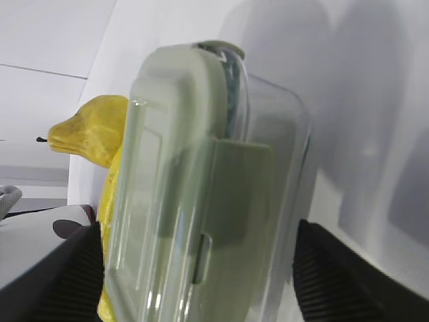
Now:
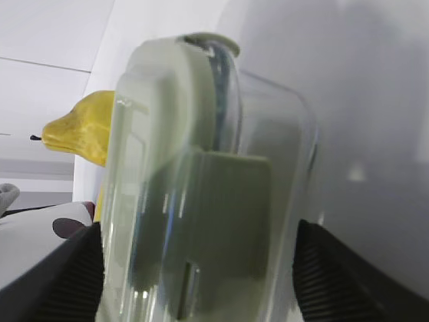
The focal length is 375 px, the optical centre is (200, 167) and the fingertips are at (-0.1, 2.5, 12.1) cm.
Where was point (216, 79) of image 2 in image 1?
[228, 80]
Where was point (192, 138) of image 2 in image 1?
[208, 128]
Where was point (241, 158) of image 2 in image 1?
[249, 145]
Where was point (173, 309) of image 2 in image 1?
[188, 274]
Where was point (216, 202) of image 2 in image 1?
[226, 182]
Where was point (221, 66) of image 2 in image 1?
[232, 69]
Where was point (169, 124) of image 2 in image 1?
[187, 117]
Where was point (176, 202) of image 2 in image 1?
[193, 182]
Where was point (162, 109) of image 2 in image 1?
[180, 105]
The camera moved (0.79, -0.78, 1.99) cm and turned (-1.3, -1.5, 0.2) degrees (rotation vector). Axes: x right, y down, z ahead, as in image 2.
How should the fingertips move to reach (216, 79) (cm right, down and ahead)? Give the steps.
In image 1: (228, 80)
Lens distortion: small
Without the rotation = (228, 80) rotated by (1.3, 1.5, -0.2) degrees = (238, 71)
Parallax in x = 238 − 216 = 22 px
Pixels from centre = 238 − 200 = 38 px
Depth = (focal length × move right − pixels from centre × move ahead) / parallax = (375 × 0.79 − 38 × 1.99) / 22 = (296.25 − 75.62) / 22 = 220.63 / 22 = 10.0 cm
Right of the camera = (x − centre x) × depth / focal length = (216 − 200) × 10.0 / 375 = 0.4 cm
Down from the camera = (y − centre y) × depth / focal length = (79 − 167) × 10.0 / 375 = -2.3 cm
From the fingertips = (right, down, depth) − fingertips = (0.4, -2.3, 10.0) − (-0.1, 2.5, 12.1) = (0.5, -4.8, -2.1) cm
Between the fingers? no
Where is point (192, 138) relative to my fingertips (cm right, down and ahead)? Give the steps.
In image 1: (208, 128)
Lens distortion: small
Without the rotation = (208, 128) rotated by (1.3, 1.5, -0.2) degrees = (218, 119)
Parallax in x = 218 − 192 = 26 px
Pixels from centre = 218 − 200 = 18 px
Depth = (focal length × move right − pixels from centre × move ahead) / parallax = (375 × 0.79 − 18 × 1.99) / 26 = (296.25 − 35.82) / 26 = 260.43 / 26 = 10.0 cm
Right of the camera = (x − centre x) × depth / focal length = (192 − 200) × 10.0 / 375 = -0.2 cm
Down from the camera = (y − centre y) × depth / focal length = (138 − 167) × 10.0 / 375 = -0.8 cm
From the fingertips = (right, down, depth) − fingertips = (-0.2, -0.8, 10.0) − (-0.1, 2.5, 12.1) = (-0.1, -3.3, -2.1) cm
Between the fingers? no
